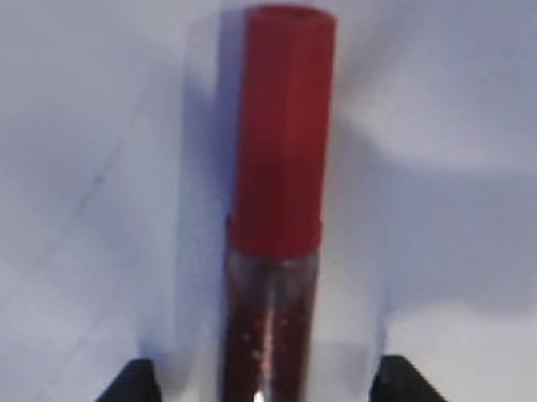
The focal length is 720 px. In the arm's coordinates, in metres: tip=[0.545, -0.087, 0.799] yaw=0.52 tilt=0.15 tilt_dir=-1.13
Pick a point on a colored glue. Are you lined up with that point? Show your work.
Colored glue: at (273, 272)
Spot straight below the gripper: (262, 378)
Gap right in the image ~ 0.001 m
Gap up in the image ~ 0.026 m
Image right, in the arm's axes = (cos(yaw), sin(yaw)) = (cos(0.52), sin(0.52)) = (0.868, 0.497)
Image up, in the arm's axes = (-sin(yaw), cos(yaw)) = (-0.497, 0.868)
Move = gap right * image right + gap up * image up = 0.001 * (0.868, 0.497) + 0.026 * (-0.497, 0.868) = (-0.012, 0.023) m
New position = tip + move = (0.545, -0.087) + (-0.012, 0.023) = (0.533, -0.064) m
Length of the move = sqrt((-0.012)**2 + 0.023**2) = 0.026 m
Lined up (within 0.02 m)? 0.026 >= 0.02, so no
